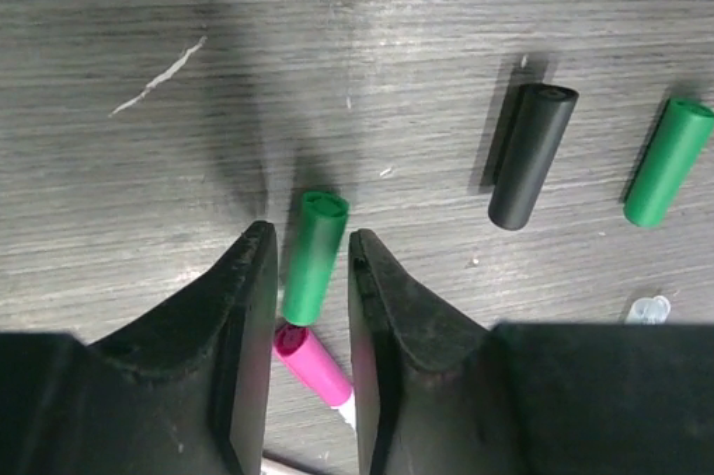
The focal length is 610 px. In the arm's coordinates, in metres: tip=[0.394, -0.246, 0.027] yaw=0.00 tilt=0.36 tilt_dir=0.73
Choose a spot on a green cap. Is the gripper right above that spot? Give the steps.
Green cap: pixel (321, 209)
Spot straight below the gripper: (309, 236)
Offset right in the image ~ 0.003 m
Offset up in the image ~ 0.008 m
Image right, in the arm's axes = (cos(yaw), sin(yaw)) = (cos(0.00), sin(0.00)) = (1.000, 0.000)
Image up, in the arm's axes = (-sin(yaw), cos(yaw)) = (0.000, 1.000)
Move = offset right * image right + offset up * image up = 0.003 * (1.000, 0.000) + 0.008 * (0.000, 1.000) = (0.003, 0.008) m
New position = tip + move = (0.394, -0.246) + (0.003, 0.008) = (0.397, -0.238) m
Length of the move = sqrt(0.003**2 + 0.008**2) = 0.009 m
Lined up (within 0.02 m)? 0.009 < 0.02, so yes
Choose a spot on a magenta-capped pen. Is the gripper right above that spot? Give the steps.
Magenta-capped pen: pixel (300, 352)
Spot straight below the gripper: (309, 236)
Offset right in the image ~ -0.003 m
Offset up in the image ~ -0.045 m
Image right, in the arm's axes = (cos(yaw), sin(yaw)) = (cos(0.00), sin(0.00)) = (1.000, 0.000)
Image up, in the arm's axes = (-sin(yaw), cos(yaw)) = (0.000, 1.000)
Move = offset right * image right + offset up * image up = -0.003 * (1.000, 0.000) + (-0.045) * (0.000, 1.000) = (-0.003, -0.045) m
New position = tip + move = (0.394, -0.246) + (-0.003, -0.045) = (0.391, -0.291) m
Length of the move = sqrt((-0.003)**2 + (-0.045)**2) = 0.045 m
Lined up (within 0.02 m)? 0.045 >= 0.02, so no
